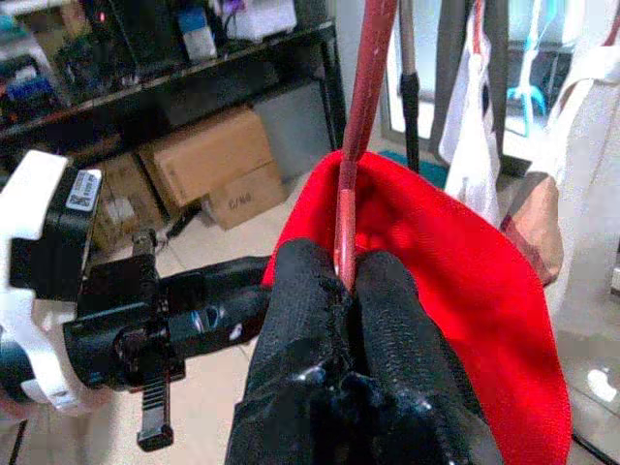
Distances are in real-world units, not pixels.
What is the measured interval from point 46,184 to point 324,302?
120 millimetres

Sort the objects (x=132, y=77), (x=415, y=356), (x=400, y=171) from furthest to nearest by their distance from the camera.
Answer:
(x=132, y=77) → (x=400, y=171) → (x=415, y=356)

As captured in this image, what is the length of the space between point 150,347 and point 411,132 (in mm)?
644

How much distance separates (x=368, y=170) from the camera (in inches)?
4.37

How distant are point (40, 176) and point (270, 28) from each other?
1.118m

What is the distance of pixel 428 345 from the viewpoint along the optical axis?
2.47 inches

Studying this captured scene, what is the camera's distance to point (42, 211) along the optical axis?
129 millimetres

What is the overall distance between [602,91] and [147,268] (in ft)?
1.479

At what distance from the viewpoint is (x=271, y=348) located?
62 mm

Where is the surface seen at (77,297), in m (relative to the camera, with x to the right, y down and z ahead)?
(-0.086, 0.026, 0.145)

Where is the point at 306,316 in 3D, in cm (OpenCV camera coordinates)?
(-0.1, 1.4, 6.4)

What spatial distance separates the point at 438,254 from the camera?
115 millimetres

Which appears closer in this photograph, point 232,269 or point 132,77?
point 232,269

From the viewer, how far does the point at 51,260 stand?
13.3cm

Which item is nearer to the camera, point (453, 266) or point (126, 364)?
point (453, 266)

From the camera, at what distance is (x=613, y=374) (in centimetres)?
86.5

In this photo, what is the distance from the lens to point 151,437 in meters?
0.146

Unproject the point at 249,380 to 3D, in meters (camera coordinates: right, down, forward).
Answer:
(-0.010, 0.024, 0.061)

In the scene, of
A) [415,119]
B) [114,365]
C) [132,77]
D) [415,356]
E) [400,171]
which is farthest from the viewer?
[132,77]

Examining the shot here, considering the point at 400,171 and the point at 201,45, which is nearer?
the point at 400,171

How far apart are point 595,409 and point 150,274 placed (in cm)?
101.9

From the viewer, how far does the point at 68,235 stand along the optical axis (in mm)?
133

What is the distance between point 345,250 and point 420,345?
2.8cm
